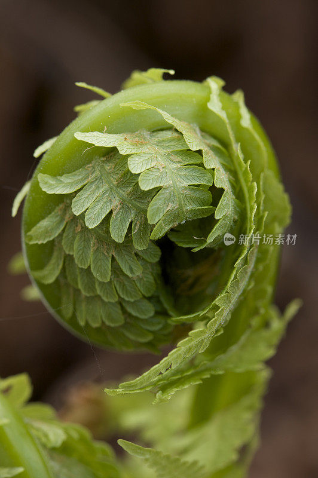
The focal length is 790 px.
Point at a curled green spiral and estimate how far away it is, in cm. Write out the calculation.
Location: (147, 211)
Edges: (73, 328), (219, 80)
Size in the image = √((219 − 73)² + (328 − 80)²) = 288 px
Actual size ≈ 3.8 cm
Depth = focal length × actual size / size in the image = 790 × 3.8 / 288 = 10.4 cm
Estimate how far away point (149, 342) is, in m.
0.115
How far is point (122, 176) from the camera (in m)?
0.100
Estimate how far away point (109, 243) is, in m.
0.102
